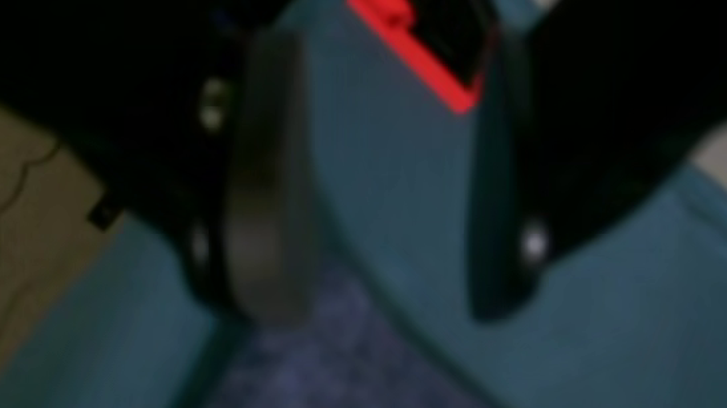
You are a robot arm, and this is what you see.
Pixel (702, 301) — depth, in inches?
11.6

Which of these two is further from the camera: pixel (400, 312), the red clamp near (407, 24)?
red clamp near (407, 24)

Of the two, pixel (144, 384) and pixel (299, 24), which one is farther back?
pixel (299, 24)

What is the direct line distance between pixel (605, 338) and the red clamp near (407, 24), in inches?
5.4

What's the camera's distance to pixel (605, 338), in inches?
9.9

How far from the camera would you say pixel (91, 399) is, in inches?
5.7

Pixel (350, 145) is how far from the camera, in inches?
8.4

